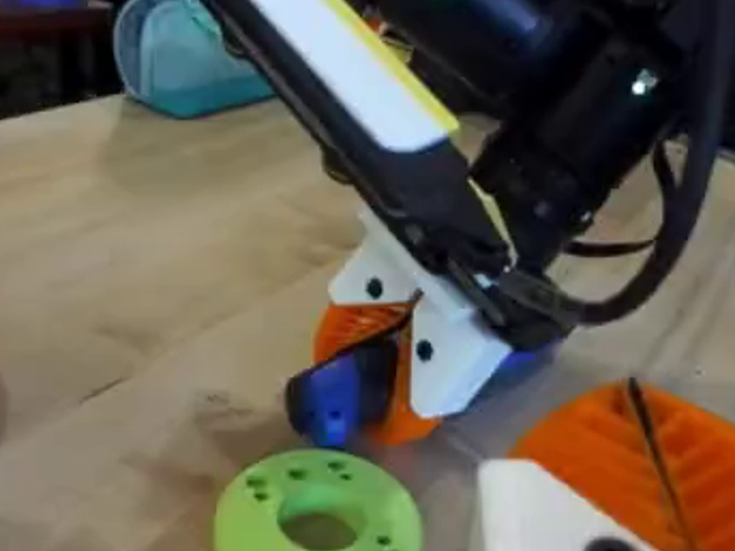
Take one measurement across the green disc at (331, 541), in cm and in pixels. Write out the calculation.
Actual span ≈ 8.5 cm
Opposite edges: (215, 541), (421, 541)
Span in the image = 421 - 215 = 206 px
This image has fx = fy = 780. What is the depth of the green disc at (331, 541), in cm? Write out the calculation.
Depth = focal length · actual span / span in the image = 780 · 8.5 / 206 = 32.2 cm
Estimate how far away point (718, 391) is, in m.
0.499
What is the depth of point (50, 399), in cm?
38.3
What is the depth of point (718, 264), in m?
0.643
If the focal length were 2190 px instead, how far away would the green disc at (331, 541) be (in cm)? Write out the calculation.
Depth = focal length · actual span / span in the image = 2190 · 8.5 / 206 = 90.4 cm
